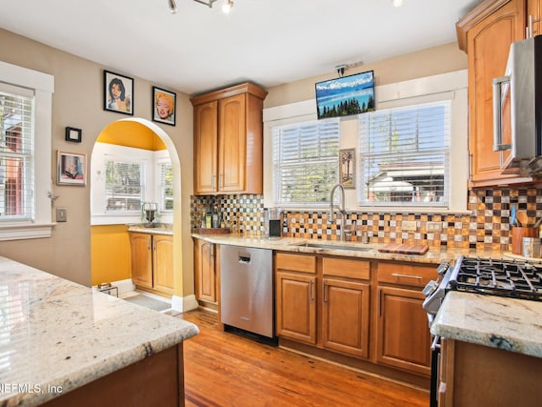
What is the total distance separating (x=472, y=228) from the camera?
2496 millimetres

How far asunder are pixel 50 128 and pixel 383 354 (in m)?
3.15

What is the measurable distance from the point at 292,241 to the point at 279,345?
95 cm

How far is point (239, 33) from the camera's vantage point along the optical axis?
240 centimetres

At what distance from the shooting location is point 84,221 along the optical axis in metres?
2.76

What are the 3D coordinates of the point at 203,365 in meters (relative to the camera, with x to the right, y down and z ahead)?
(-0.54, 1.28, 2.45)

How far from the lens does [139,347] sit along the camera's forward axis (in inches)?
31.2

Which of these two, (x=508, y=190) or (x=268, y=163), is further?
(x=268, y=163)

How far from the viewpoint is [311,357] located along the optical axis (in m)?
2.61

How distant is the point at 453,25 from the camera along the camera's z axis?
2.31 metres

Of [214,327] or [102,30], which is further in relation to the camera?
[214,327]

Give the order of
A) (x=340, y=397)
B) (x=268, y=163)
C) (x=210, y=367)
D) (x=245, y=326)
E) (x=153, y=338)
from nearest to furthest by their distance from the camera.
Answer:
(x=153, y=338) < (x=340, y=397) < (x=210, y=367) < (x=245, y=326) < (x=268, y=163)

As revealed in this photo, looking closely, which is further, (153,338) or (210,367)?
(210,367)

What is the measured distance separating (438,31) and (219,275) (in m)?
2.82

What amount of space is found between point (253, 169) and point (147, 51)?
1503 mm

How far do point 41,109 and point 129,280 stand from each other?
9.01 feet

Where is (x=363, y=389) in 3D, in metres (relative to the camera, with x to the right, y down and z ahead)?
(0.64, 1.28, 2.17)

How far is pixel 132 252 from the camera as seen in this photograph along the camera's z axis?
449 cm

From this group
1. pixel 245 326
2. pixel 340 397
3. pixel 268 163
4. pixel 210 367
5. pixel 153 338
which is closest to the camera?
pixel 153 338

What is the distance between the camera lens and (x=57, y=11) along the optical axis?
2.07 m

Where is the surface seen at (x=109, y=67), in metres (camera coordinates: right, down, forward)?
(-1.55, -1.30, 2.93)

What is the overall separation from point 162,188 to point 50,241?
2.37 m

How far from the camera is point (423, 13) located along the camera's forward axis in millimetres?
2169
